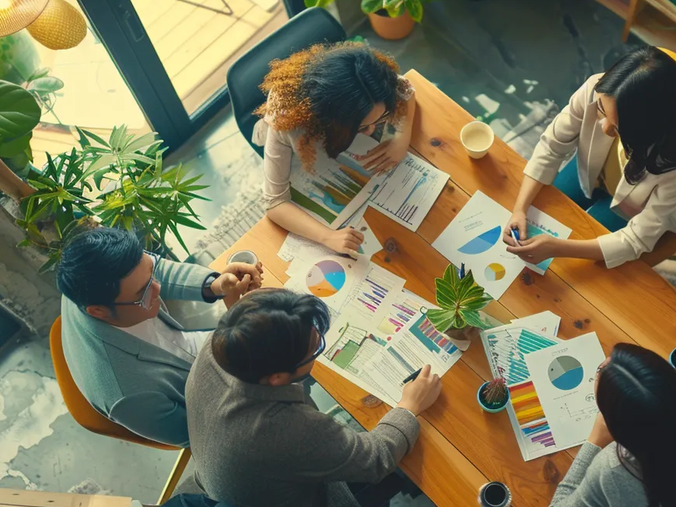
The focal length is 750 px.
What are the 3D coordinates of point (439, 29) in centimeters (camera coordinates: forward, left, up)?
(357, -49, 108)

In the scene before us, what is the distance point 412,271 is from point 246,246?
0.49 meters

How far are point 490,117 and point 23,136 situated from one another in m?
2.02

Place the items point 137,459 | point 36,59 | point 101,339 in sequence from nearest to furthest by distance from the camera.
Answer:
point 101,339, point 36,59, point 137,459

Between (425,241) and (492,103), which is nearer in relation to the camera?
(425,241)

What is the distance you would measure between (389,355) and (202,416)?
496mm

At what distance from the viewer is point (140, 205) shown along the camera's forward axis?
2299 millimetres

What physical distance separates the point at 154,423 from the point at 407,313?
71 cm

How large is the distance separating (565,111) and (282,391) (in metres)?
1.14

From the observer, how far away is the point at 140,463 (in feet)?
9.49

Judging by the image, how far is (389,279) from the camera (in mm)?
2059

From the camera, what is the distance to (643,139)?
1.79m

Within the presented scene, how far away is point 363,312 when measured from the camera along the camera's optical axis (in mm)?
2032

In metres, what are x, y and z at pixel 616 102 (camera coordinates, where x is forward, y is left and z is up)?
(1.77, -0.68, 0.37)

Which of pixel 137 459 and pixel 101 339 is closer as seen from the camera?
pixel 101 339

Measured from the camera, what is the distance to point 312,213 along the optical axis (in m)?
2.19

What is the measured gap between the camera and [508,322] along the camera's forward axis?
195 centimetres

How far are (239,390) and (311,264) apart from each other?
514 mm

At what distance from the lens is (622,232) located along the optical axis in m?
1.94

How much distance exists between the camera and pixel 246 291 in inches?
82.6

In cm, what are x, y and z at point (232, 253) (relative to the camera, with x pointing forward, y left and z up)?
(218, 30, 0)

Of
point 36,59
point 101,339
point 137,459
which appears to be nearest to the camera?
point 101,339

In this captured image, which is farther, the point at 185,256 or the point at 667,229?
the point at 185,256
